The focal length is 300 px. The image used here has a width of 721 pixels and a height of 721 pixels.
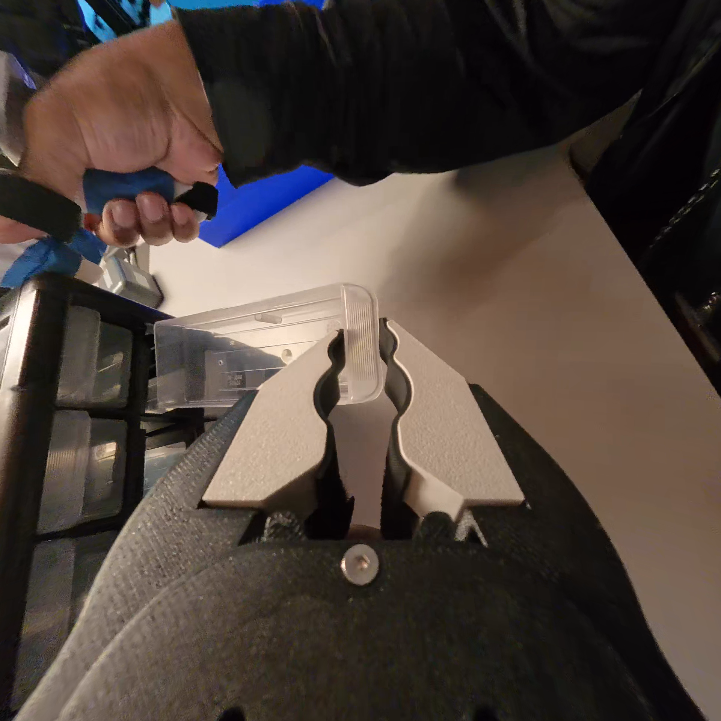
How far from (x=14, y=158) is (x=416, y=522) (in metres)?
0.340

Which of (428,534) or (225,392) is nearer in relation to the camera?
(428,534)

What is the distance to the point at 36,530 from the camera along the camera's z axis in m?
0.128

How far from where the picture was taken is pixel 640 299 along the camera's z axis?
228mm

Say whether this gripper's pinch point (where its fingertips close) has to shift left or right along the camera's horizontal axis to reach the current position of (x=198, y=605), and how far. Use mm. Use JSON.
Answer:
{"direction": "left", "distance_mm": 25}

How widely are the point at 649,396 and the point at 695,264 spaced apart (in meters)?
0.157

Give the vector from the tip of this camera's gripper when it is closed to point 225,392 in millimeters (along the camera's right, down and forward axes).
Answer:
(-86, 37, 40)

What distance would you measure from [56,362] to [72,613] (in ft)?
0.378

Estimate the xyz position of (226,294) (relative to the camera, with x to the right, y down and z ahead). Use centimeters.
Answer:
(-18.6, -9.2, 41.9)

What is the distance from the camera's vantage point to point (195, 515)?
61mm

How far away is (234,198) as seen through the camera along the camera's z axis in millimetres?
375

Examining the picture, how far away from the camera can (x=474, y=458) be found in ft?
0.239

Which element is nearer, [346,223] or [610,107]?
[610,107]

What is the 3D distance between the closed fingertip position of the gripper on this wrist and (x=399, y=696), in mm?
128

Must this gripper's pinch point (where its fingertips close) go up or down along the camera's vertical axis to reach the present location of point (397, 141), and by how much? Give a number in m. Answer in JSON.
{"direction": "up", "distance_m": 0.156}

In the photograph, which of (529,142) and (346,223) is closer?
(529,142)

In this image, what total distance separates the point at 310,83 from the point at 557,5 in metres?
0.170

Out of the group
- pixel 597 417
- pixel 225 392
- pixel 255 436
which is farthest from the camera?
pixel 597 417

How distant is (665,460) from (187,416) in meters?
0.333

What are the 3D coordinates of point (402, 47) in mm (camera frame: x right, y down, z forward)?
(28, -206, 200)

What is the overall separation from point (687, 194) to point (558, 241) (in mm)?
128

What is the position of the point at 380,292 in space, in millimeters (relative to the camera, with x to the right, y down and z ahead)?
(21, -72, 321)

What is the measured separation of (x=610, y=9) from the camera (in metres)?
0.194

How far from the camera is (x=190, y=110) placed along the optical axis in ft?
0.594

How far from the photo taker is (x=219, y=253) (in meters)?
0.447

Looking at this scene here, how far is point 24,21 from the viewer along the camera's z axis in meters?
0.147

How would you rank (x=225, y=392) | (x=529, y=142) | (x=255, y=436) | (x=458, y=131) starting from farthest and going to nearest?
(x=529, y=142) > (x=458, y=131) > (x=225, y=392) > (x=255, y=436)
